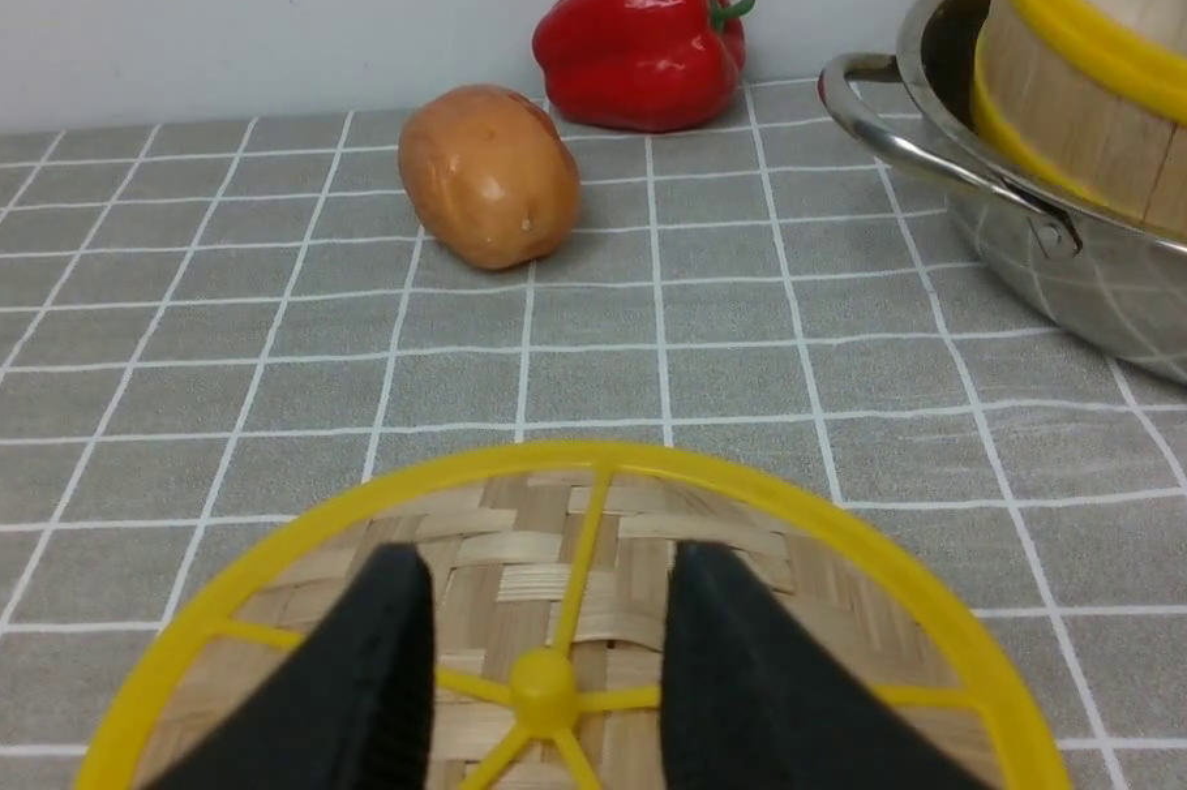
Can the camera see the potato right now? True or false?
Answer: true
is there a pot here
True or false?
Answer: true
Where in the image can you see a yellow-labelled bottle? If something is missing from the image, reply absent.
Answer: absent
